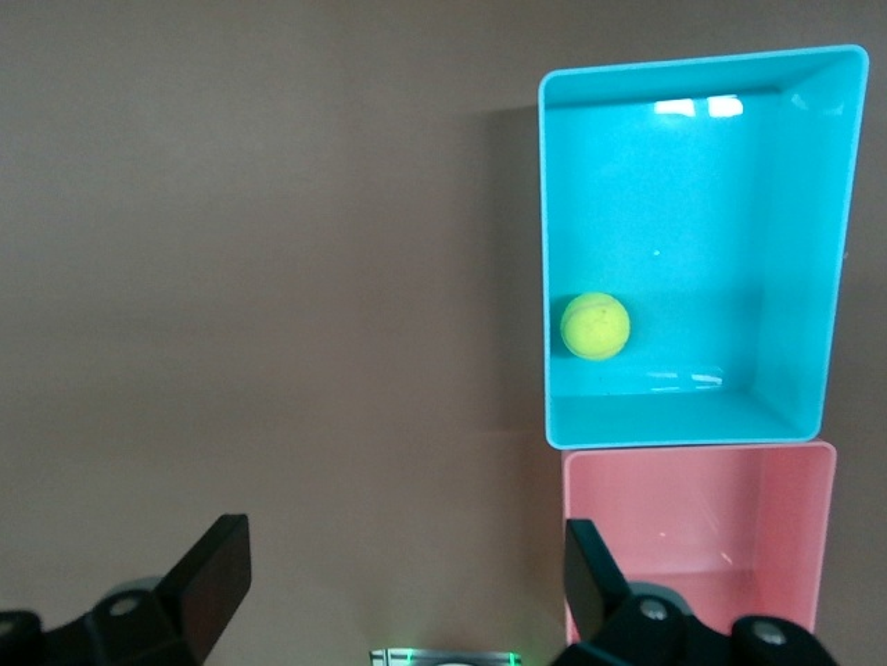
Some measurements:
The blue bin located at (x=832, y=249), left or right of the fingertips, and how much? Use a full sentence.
Seen from the wrist camera, the blue bin located at (x=832, y=249) is offset from the fingertips by 328mm to the right.
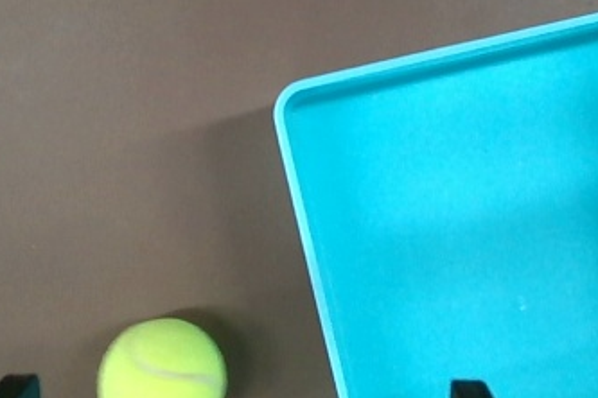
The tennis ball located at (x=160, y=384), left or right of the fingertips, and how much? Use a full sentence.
Seen from the wrist camera, the tennis ball located at (x=160, y=384) is offset from the fingertips by 59mm to the left.
